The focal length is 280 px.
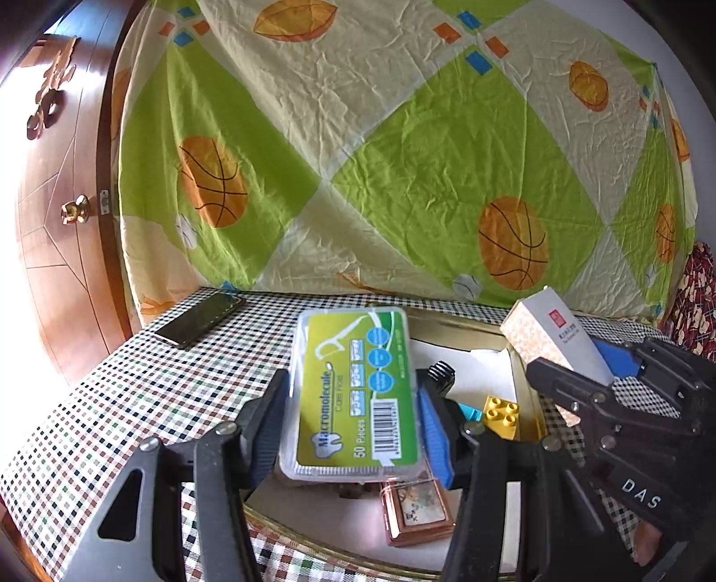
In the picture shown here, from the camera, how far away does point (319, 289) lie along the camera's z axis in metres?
0.473

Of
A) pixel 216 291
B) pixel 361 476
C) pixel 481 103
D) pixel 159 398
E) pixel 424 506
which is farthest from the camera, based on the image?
pixel 216 291

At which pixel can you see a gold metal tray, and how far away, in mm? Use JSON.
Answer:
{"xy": [452, 318], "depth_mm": 324}

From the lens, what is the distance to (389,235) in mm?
423

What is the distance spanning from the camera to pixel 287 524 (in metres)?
0.132

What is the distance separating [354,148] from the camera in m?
0.354

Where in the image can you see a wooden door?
[54,202]

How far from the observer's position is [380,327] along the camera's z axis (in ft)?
0.398

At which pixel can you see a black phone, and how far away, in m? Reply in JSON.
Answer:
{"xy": [202, 320], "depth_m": 0.371}

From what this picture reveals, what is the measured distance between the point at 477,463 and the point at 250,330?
355 millimetres

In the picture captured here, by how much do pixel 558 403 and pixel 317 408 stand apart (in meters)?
0.115

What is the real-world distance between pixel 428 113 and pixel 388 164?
106 millimetres

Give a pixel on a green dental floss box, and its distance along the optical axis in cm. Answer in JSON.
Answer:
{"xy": [354, 394], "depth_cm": 10.0}

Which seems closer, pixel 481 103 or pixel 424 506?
pixel 424 506

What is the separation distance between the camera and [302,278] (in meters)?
0.461

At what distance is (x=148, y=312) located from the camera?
46.1cm

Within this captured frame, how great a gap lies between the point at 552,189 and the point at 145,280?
78.7cm

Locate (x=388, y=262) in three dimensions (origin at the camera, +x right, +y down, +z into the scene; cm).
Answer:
(6.4, -7.3, 45.2)

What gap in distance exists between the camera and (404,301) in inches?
18.63

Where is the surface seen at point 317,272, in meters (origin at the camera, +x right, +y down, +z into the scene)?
(-0.056, -0.057, 0.460)

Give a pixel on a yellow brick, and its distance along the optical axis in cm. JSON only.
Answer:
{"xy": [501, 412], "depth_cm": 18.5}

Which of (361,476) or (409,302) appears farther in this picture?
(409,302)

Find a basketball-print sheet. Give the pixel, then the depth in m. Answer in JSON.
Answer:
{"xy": [381, 157], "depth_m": 0.355}
